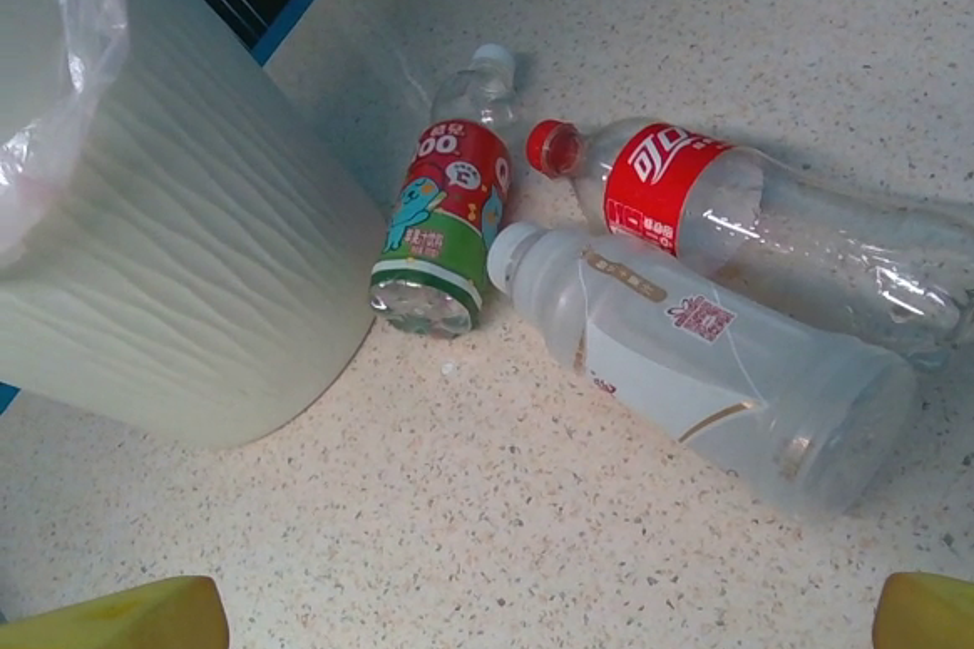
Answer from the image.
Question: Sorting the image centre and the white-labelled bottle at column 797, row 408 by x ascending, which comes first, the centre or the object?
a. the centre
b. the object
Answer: a. the centre

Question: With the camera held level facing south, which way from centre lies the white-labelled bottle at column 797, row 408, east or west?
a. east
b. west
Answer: b. west

